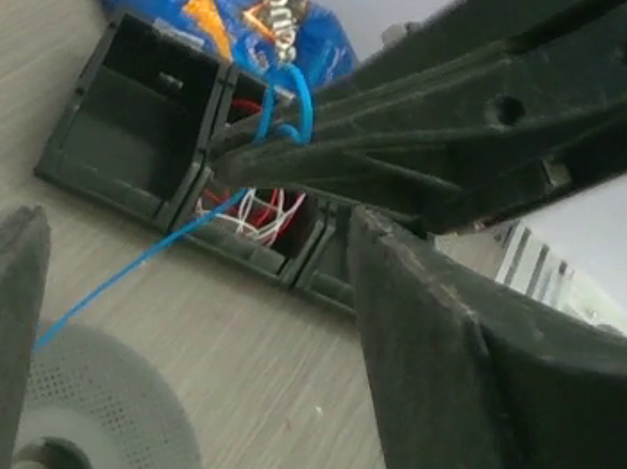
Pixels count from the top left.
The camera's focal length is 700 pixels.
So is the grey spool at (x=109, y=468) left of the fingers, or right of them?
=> left
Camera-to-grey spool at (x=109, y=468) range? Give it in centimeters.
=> 42.5 centimetres
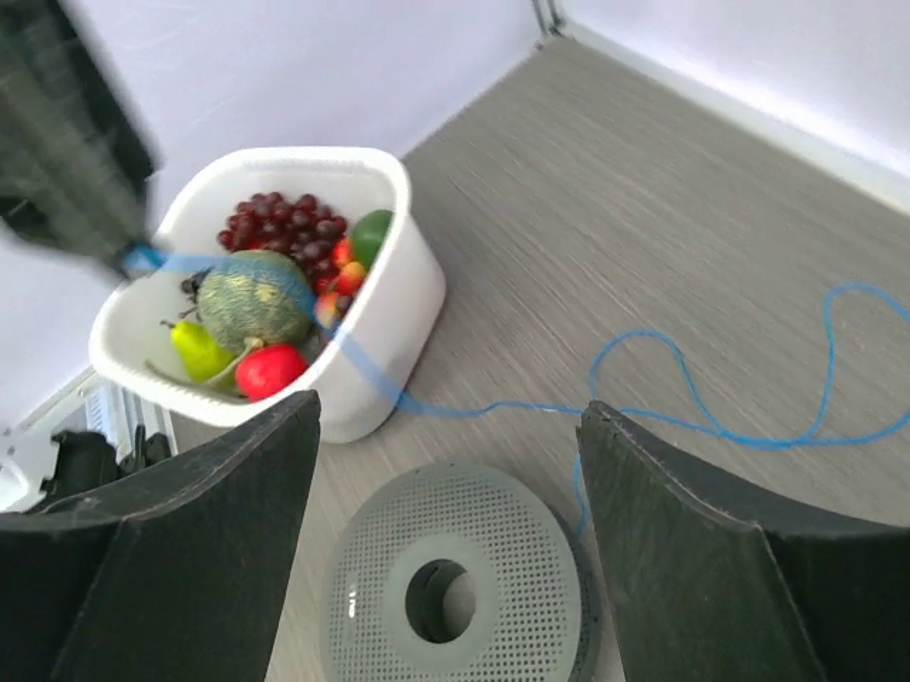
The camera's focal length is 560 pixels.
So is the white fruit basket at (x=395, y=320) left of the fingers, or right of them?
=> left
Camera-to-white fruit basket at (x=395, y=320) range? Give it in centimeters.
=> 50.3 centimetres
